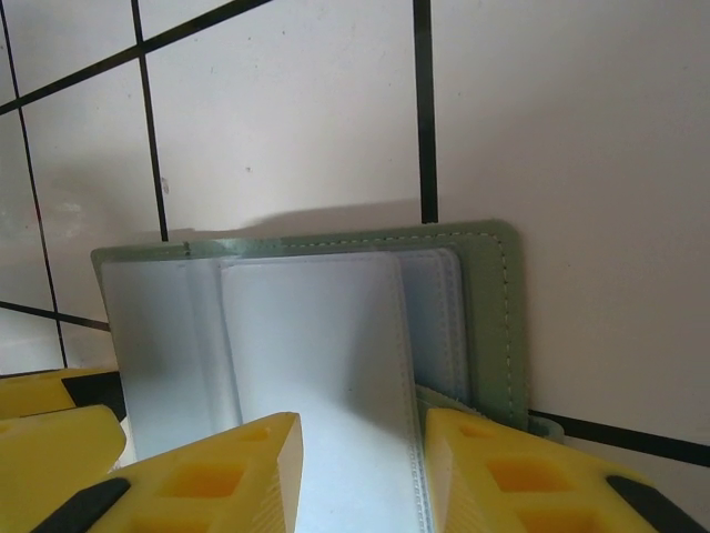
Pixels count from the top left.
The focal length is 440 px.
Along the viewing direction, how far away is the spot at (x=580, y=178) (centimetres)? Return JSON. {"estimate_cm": 7.9}
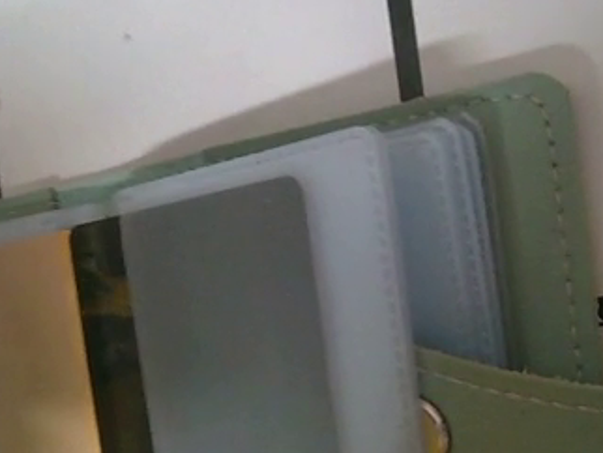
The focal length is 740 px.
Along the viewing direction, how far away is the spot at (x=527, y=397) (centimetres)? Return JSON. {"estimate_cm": 8.4}
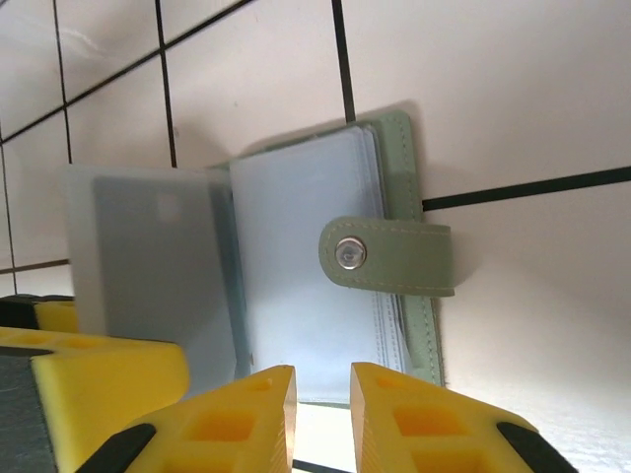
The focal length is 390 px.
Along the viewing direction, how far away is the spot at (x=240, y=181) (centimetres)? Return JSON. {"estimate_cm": 15.9}
